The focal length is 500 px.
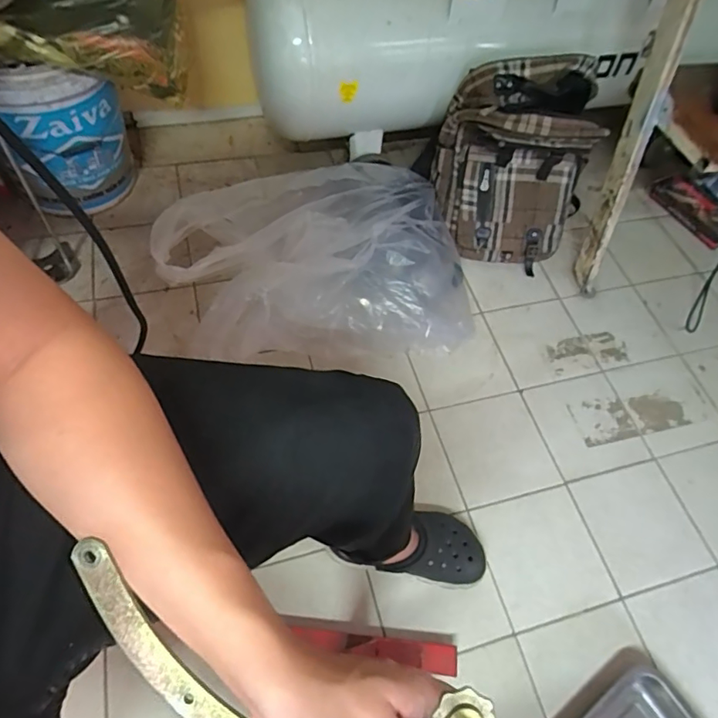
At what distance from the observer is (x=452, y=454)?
0.93 metres

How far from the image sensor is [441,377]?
1.00 metres

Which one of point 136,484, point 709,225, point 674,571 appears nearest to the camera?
point 136,484

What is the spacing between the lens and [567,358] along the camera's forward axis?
3.412 feet

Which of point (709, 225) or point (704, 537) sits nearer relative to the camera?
point (704, 537)

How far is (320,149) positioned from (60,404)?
1147 mm

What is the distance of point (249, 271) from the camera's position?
0.77m

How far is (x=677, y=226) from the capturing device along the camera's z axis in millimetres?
1223

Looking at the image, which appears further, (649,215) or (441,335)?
(649,215)

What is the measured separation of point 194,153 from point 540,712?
4.361 ft

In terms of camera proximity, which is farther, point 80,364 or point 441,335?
point 441,335

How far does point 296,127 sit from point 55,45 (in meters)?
0.46

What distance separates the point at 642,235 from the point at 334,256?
818mm

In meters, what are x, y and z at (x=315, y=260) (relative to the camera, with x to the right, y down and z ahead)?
(-0.070, -0.158, 0.808)

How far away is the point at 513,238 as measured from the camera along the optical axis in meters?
1.10

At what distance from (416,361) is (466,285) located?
0.718ft

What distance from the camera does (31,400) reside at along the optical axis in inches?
10.54

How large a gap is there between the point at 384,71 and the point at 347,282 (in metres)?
0.42

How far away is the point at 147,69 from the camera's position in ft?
2.79

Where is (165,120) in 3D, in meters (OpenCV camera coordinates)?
(-0.490, -0.603, 1.279)

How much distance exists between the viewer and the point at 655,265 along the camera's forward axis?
1.16 metres

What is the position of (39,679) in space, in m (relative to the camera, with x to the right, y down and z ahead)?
(-0.196, 0.196, 0.309)

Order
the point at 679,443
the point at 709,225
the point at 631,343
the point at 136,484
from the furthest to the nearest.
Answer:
the point at 709,225 > the point at 631,343 > the point at 679,443 > the point at 136,484
